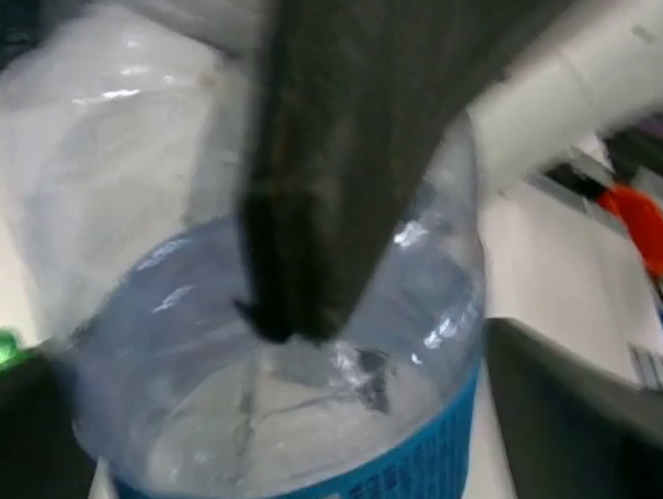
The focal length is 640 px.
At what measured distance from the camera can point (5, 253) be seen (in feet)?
1.359

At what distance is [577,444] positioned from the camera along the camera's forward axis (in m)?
0.097

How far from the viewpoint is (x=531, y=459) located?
118 mm

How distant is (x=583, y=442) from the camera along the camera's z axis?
3.70 inches

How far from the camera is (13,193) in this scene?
17.35 inches

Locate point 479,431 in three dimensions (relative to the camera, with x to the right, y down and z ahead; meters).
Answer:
(0.135, 0.166, 0.579)

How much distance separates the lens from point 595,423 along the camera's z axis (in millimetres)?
90

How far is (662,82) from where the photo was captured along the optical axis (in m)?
0.400

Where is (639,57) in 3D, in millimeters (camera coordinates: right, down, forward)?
(196, -122, 406)

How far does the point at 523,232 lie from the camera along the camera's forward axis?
793 mm

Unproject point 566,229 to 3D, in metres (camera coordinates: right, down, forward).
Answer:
(0.318, -0.027, 0.865)

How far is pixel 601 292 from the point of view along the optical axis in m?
0.828
